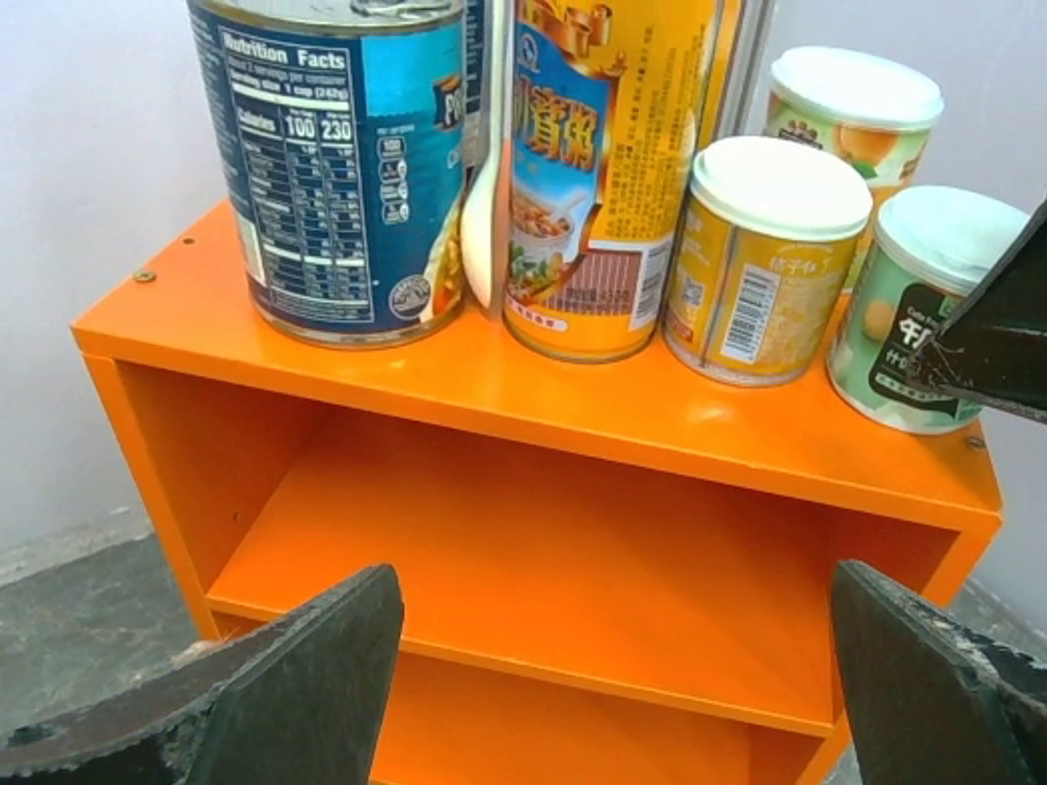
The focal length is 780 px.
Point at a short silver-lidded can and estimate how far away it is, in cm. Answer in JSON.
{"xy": [335, 95], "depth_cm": 22.9}
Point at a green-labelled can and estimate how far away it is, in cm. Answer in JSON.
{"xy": [939, 235], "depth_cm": 26.9}
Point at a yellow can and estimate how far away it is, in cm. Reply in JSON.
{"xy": [779, 209], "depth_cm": 26.1}
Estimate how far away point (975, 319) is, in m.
0.249
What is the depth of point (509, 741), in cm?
54.2
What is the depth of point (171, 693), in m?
0.089
